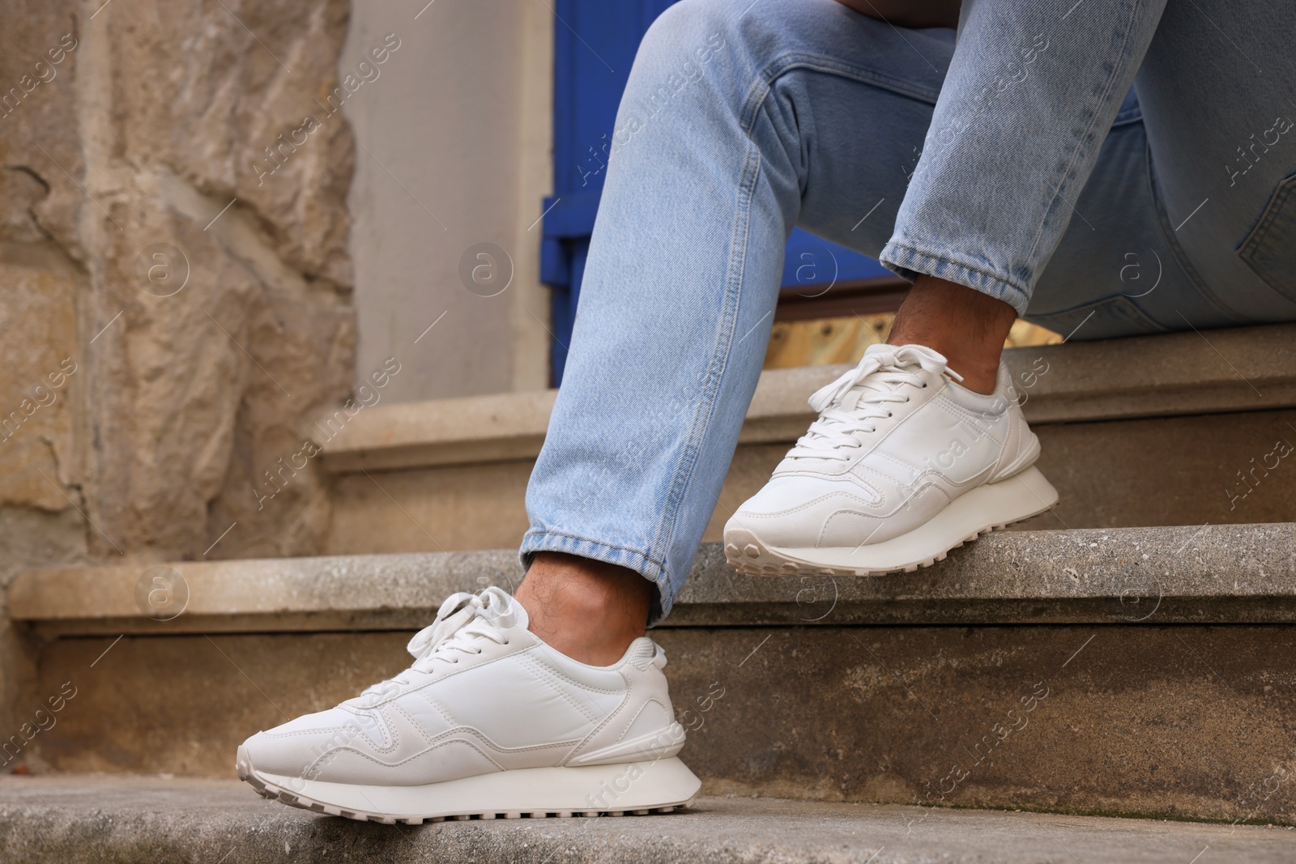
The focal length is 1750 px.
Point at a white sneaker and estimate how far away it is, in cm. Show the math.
Position in the image: (485, 732)
Edge pixels: (240, 751), (671, 717)
Size in pixels = sqrt((671 - 240)**2 + (751 - 717)**2) = 432 px
Real size ~ 27.5 cm
Distance = focal length * real size / size in pixels = 1750 * 27.5 / 432 = 111.4 cm
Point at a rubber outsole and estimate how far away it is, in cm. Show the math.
Position in the image: (418, 820)
Edge pixels: (239, 777), (686, 809)
Size in pixels = sqrt((686 - 239)**2 + (809 - 777)**2) = 448 px
Real size ~ 27.0 cm
Distance = focal length * real size / size in pixels = 1750 * 27.0 / 448 = 105.5 cm
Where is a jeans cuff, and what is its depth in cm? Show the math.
Position in the image: (607, 557)
Edge pixels: (526, 533), (673, 592)
Size in pixels = sqrt((673 - 526)**2 + (592 - 533)**2) = 158 px
Real size ~ 10.2 cm
Distance = focal length * real size / size in pixels = 1750 * 10.2 / 158 = 113.0 cm
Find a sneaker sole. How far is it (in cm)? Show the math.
Position in the image: (492, 793)
Edge pixels: (239, 777), (697, 789)
Size in pixels = sqrt((697 - 239)**2 + (789 - 777)**2) = 458 px
Real size ~ 29.3 cm
Distance = focal length * real size / size in pixels = 1750 * 29.3 / 458 = 112.0 cm
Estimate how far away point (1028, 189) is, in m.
1.124
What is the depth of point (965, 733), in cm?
120.5
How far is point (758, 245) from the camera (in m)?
1.218
